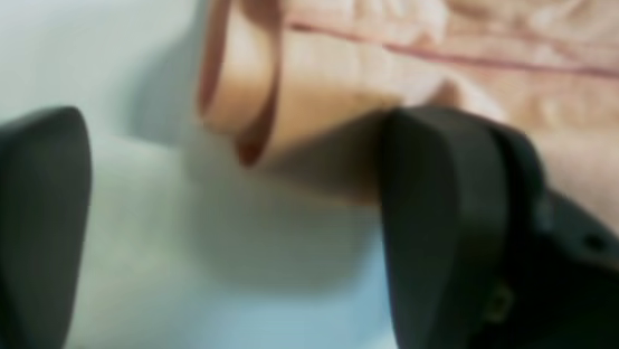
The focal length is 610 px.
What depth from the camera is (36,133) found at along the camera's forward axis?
0.284 feet

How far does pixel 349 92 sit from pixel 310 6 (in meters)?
0.019

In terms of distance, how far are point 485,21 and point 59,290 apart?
0.097 metres

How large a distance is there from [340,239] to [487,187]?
45 mm

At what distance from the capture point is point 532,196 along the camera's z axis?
79mm

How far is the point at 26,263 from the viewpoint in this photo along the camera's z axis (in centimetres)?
8.3

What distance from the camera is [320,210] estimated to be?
0.395 feet

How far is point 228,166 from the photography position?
0.121m

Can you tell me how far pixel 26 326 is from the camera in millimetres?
83

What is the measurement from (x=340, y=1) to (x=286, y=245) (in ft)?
0.160

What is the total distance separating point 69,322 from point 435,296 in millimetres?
62

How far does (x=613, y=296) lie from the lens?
0.070 metres

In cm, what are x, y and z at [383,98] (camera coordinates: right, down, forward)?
(1.4, -1.4, 11.9)

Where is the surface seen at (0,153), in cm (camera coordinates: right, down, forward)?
(-4.2, -0.3, 7.9)

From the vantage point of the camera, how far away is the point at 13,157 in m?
0.080

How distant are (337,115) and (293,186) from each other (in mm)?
16

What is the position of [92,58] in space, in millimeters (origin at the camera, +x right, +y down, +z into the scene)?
(-46, -24, 124)

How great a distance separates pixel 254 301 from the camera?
0.373ft
